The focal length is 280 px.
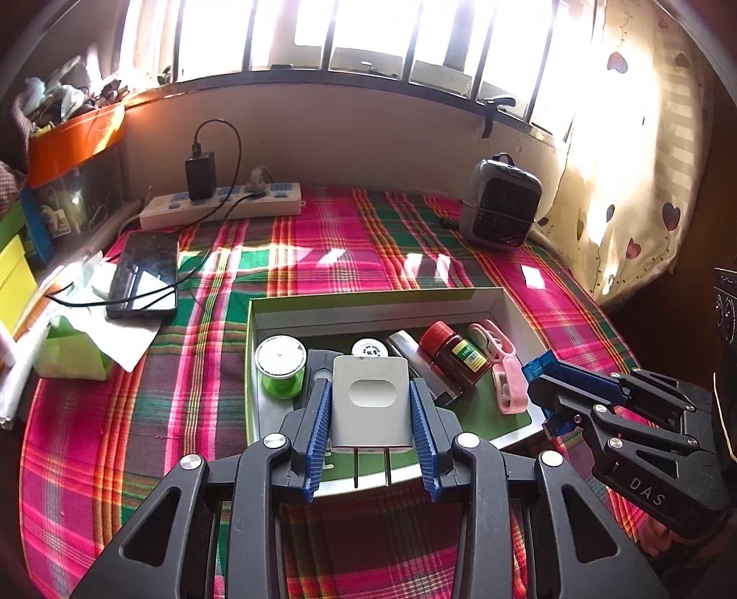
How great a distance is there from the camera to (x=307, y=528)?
131 millimetres

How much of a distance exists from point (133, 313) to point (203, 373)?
9.3 cm

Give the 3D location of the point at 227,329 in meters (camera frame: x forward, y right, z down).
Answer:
(0.222, -0.120, 0.014)

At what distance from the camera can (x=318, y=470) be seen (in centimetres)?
7.8

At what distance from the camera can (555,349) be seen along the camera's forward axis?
27.2 centimetres

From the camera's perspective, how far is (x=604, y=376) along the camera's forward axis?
0.411 ft

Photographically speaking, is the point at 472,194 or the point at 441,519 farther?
the point at 472,194

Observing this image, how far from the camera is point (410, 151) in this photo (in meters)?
0.466

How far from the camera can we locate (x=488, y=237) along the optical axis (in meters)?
0.391

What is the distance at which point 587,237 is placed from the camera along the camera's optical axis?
46.6 centimetres

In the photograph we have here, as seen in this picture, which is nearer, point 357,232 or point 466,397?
point 466,397

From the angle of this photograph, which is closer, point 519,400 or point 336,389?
point 336,389

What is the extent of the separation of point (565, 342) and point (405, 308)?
21.5 centimetres

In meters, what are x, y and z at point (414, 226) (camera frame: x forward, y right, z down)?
(0.418, 0.072, -0.133)

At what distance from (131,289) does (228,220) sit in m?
0.193

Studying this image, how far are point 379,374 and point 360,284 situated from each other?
0.619ft

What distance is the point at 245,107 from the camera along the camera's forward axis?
1.169ft

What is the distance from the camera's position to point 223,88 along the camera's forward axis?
1.051 feet

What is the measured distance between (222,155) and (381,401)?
19.91 inches

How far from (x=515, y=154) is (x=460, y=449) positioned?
62.5cm

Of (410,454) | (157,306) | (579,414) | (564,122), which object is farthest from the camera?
(564,122)

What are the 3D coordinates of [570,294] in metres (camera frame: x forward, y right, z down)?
(0.367, 0.321, -0.030)

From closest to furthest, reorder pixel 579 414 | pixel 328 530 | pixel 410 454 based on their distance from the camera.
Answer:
pixel 579 414
pixel 328 530
pixel 410 454
